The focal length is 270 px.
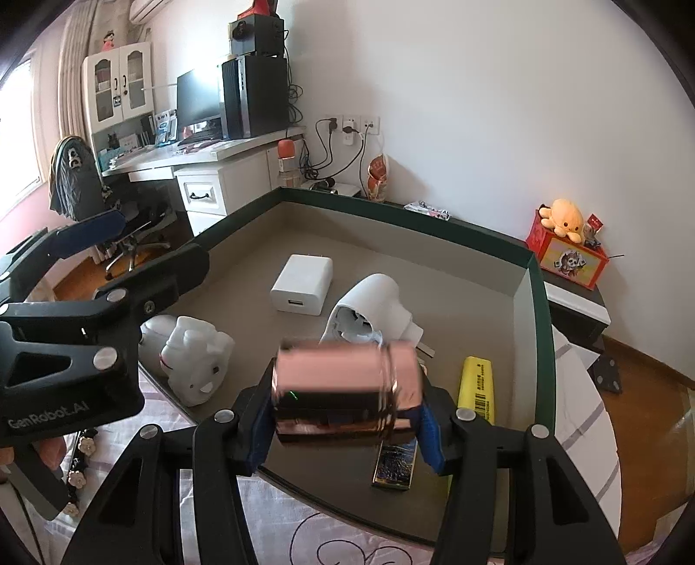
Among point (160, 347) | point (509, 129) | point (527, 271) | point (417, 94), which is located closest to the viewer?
point (160, 347)

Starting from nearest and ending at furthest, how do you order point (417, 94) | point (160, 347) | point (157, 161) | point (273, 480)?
point (273, 480) → point (160, 347) → point (417, 94) → point (157, 161)

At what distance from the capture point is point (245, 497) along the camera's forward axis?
0.366 ft

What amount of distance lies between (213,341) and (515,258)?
250mm

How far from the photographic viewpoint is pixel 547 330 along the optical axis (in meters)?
0.13

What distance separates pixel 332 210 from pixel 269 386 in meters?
0.22

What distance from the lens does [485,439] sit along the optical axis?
0.06 meters

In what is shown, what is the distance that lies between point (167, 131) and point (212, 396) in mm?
2097

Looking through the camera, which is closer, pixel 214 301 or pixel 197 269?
pixel 197 269

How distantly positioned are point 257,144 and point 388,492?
1.10 m

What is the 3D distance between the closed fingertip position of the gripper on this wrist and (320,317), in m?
0.08

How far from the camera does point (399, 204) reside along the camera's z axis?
1.14 m

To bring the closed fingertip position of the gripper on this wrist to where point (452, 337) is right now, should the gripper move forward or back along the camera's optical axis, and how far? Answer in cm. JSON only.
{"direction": "forward", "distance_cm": 6.6}

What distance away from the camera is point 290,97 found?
3.284 ft

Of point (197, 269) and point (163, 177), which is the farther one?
point (163, 177)

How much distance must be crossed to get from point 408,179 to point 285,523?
1.19 m

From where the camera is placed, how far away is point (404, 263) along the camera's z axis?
0.858 ft

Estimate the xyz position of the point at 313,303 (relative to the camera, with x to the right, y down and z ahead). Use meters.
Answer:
(-0.022, 0.004, 0.200)

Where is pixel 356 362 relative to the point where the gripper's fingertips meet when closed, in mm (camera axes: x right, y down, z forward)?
(4, -15, -42)

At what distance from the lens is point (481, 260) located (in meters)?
0.23

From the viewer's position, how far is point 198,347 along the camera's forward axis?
0.434 ft

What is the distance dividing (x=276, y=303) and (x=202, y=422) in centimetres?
14.5

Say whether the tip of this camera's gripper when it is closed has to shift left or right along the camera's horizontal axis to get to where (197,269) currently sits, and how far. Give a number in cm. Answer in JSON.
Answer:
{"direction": "left", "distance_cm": 5.9}

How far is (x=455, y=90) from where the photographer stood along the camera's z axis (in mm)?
725

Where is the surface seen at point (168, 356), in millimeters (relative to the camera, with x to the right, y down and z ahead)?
(-96, 32, 124)

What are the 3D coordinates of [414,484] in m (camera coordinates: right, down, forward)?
(0.039, 0.102, 0.117)

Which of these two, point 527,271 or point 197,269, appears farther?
point 527,271
